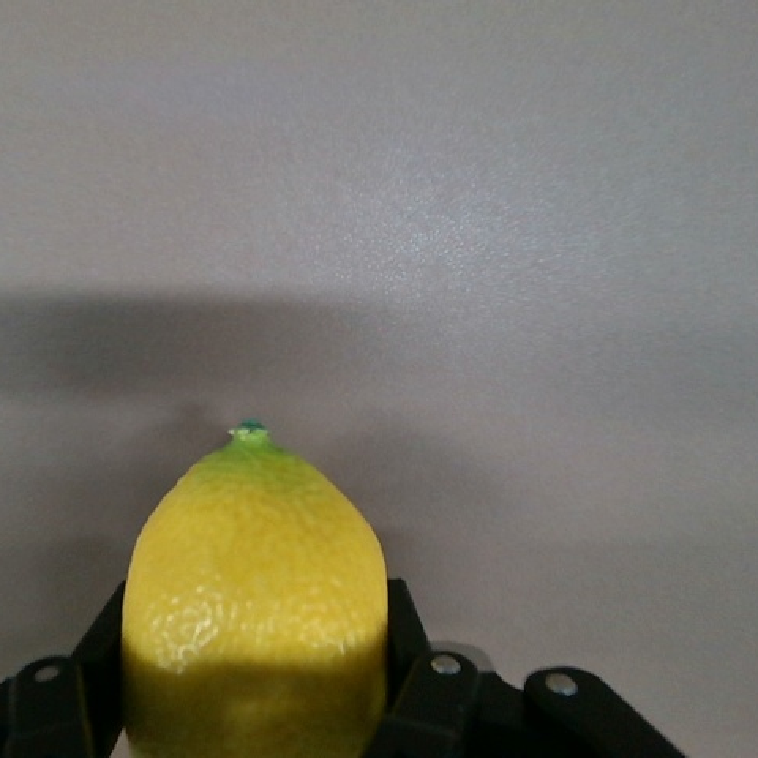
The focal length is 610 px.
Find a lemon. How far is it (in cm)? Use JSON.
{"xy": [256, 611], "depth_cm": 11.1}
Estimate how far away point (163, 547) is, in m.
0.125
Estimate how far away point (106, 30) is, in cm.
16.4
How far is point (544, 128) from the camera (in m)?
0.167
